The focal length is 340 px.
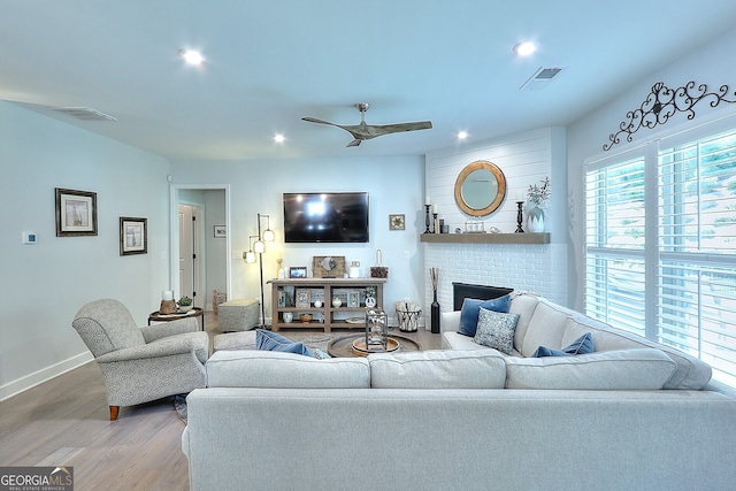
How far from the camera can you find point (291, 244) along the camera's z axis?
544 cm

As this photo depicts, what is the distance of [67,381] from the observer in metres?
3.39

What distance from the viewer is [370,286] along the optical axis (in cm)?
532

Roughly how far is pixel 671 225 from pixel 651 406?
1.71 meters

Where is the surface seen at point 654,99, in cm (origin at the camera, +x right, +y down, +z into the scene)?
(228, -116, 272)

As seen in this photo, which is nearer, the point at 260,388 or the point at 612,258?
the point at 260,388

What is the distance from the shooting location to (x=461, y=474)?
4.66ft

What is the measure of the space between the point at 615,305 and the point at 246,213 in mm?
4932

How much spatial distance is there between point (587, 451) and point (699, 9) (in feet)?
7.97

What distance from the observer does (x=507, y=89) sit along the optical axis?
292 centimetres

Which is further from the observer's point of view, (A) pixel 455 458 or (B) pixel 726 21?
(B) pixel 726 21

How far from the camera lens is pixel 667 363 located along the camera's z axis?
57.8 inches

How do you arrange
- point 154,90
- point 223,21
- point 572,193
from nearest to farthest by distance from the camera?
1. point 223,21
2. point 154,90
3. point 572,193

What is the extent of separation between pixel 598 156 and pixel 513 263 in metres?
1.52

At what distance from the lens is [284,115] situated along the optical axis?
3488 mm

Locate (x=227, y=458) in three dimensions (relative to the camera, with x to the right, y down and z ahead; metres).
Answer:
(-0.59, 0.89, 1.44)

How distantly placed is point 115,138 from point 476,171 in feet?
15.2

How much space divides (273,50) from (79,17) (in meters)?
1.04

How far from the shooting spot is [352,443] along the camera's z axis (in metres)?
1.43

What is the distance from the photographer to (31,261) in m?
3.31

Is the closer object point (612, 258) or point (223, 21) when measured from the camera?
point (223, 21)

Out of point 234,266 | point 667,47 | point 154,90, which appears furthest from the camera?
point 234,266

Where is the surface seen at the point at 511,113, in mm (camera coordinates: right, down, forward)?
(1478, -1365, 3539)
